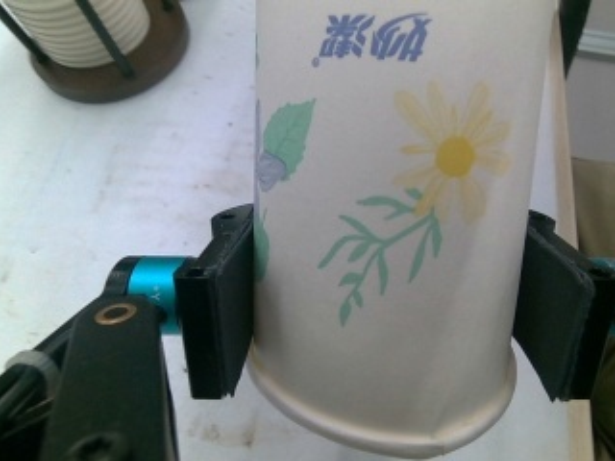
Out of the surface at [404, 150] and the surface at [116, 169], which is closer in?
The surface at [404, 150]

Out of the surface at [52, 125] and the surface at [425, 277], which is closer in?
The surface at [425, 277]

Out of the surface at [150, 212] and the surface at [356, 110], which is closer in?
The surface at [356, 110]

Please compute the straight-line distance between the surface at [150, 162] and the surface at [356, 110]. (Unit: millimeters)
229 mm

depth from camera for the surface at [150, 162]
(Unit: millimeters)
263 mm

The surface at [52, 125] and the surface at [150, 212]: distance? (Unit: millimeters)
103 mm

